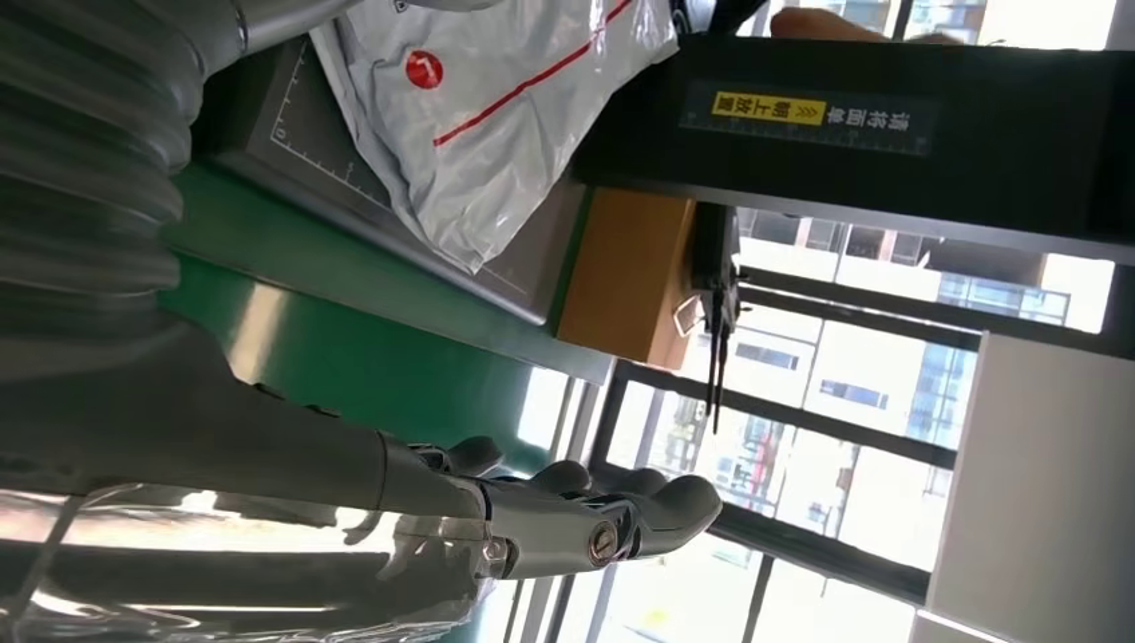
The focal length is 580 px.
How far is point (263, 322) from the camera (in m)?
0.34
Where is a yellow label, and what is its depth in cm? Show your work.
Position in the image: (746, 106)
Endpoints: (714, 102), (823, 114)
Size in pixels = √((823 − 714)² + (114 − 102)²) = 110 px
Real size ≈ 9.4 cm
Distance = focal length × real size ÷ size in pixels = 580 × 9.4 ÷ 110 = 49.6 cm
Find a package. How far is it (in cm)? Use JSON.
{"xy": [474, 90], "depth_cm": 32.7}
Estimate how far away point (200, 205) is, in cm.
27.4
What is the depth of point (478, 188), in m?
0.35
